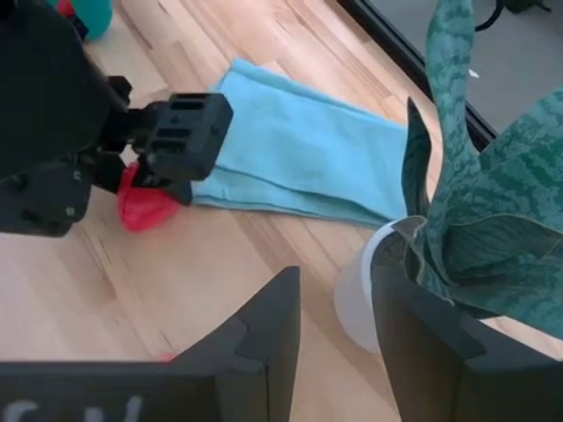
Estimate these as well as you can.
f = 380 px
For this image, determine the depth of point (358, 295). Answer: 10.4 inches
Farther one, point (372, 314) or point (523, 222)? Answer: Point (372, 314)
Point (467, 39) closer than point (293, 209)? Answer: Yes
